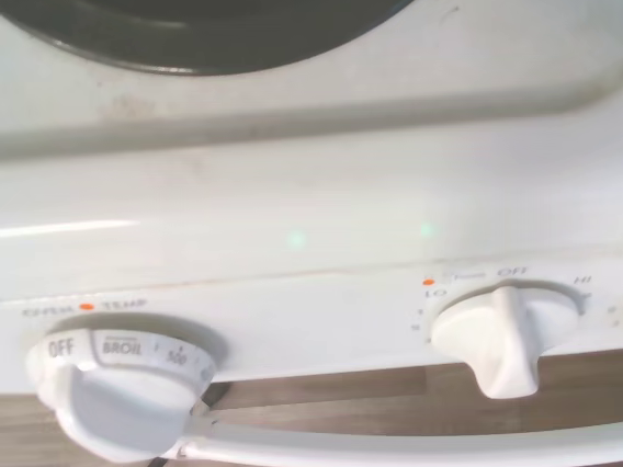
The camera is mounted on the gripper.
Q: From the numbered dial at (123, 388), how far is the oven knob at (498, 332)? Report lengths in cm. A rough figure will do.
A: 12
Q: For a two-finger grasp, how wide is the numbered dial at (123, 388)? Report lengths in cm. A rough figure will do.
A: 4
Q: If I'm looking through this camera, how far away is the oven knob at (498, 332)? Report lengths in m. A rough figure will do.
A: 0.21
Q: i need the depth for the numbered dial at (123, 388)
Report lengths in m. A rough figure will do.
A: 0.21
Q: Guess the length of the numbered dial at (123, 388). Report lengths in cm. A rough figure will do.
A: 6
